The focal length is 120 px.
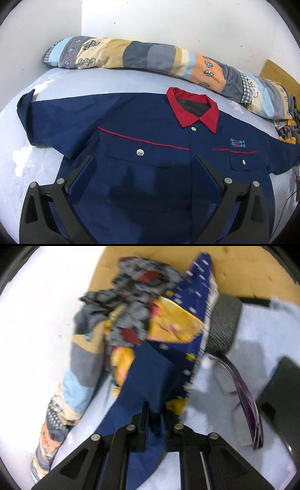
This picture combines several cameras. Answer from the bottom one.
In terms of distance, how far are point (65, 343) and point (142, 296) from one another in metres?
0.88

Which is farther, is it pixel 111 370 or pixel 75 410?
pixel 75 410

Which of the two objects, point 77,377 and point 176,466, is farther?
point 77,377

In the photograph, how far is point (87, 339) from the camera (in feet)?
0.90

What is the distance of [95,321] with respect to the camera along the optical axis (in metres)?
0.26

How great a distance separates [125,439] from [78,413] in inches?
17.02

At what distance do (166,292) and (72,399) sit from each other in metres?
0.45

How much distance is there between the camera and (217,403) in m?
0.13

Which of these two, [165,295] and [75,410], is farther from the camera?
[75,410]

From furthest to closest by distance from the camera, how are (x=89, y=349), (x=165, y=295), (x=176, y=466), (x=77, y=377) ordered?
(x=77, y=377)
(x=89, y=349)
(x=165, y=295)
(x=176, y=466)

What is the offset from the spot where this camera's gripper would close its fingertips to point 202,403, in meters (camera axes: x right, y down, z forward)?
(0.066, 0.002, 0.011)

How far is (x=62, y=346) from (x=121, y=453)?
3.348ft

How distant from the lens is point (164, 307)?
0.512ft

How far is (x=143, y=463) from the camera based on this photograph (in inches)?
5.82

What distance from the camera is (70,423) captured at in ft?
1.19

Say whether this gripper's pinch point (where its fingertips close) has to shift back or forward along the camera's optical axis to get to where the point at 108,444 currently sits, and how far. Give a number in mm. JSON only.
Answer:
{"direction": "back", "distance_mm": 68}

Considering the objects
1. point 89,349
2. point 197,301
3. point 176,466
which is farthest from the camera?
point 89,349

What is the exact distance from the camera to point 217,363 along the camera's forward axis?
0.489 ft

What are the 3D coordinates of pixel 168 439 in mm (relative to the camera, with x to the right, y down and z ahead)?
(11, 42, 67)

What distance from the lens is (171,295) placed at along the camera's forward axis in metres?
0.17

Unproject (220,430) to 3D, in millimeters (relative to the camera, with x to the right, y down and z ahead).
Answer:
(81, 65, 108)

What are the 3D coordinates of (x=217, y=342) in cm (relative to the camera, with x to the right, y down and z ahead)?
(9.7, -4.8, 14.7)

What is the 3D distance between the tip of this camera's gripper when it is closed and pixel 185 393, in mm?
54

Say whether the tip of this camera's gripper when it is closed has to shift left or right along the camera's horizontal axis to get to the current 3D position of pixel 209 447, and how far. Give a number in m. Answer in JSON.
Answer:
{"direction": "right", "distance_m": 0.034}

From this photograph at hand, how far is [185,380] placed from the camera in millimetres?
153

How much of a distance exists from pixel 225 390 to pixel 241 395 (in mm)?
37

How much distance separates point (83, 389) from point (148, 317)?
32.5 centimetres
